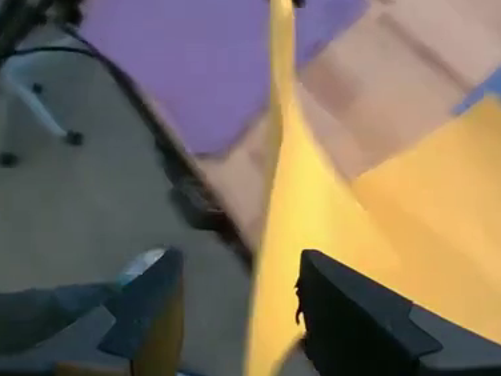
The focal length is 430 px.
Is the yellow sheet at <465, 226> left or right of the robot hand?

right

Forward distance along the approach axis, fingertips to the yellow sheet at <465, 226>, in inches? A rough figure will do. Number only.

9

